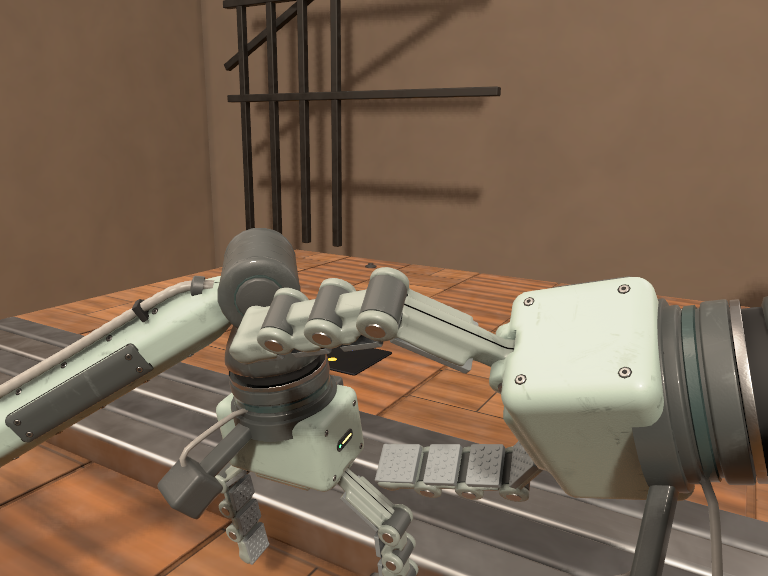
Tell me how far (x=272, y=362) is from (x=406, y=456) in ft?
0.31

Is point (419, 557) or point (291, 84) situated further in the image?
point (291, 84)

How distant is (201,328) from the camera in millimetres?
354

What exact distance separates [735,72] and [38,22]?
2.98 meters

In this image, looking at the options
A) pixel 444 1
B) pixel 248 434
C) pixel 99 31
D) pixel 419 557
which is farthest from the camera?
pixel 99 31

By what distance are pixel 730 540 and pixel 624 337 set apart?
47.3 cm

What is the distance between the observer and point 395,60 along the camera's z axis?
302.1 centimetres

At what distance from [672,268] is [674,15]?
1003mm

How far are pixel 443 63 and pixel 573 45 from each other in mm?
607

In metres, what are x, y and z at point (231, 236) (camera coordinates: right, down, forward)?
(-0.956, -0.323, 3.828)

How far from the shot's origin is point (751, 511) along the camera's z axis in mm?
669

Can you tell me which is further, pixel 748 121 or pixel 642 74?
pixel 642 74

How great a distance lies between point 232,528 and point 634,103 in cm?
253.1

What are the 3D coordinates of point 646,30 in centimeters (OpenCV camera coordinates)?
(105.0, -103.0, 244.3)

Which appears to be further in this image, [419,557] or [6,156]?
[6,156]

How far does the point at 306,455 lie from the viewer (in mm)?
373

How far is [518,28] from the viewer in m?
2.69

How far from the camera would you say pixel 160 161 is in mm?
3476

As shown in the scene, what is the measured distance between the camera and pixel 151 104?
3.38 m

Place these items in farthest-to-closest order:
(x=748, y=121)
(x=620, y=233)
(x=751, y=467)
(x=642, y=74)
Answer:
1. (x=620, y=233)
2. (x=642, y=74)
3. (x=748, y=121)
4. (x=751, y=467)

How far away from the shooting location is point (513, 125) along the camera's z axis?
279.0cm

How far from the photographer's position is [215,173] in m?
3.79

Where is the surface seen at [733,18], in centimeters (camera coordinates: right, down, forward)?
(131.1, -101.1, 229.0)
